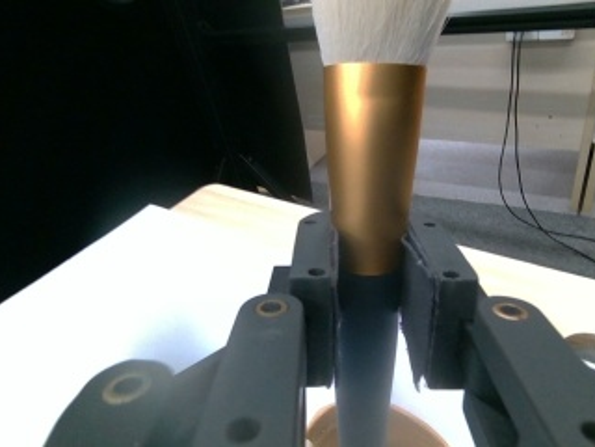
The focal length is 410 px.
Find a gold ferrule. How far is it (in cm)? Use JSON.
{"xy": [372, 90], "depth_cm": 7.1}
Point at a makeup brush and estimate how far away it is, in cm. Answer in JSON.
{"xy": [376, 32], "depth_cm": 7.0}
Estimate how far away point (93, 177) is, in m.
1.133
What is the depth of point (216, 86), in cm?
129.0
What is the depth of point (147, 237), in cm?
50.1
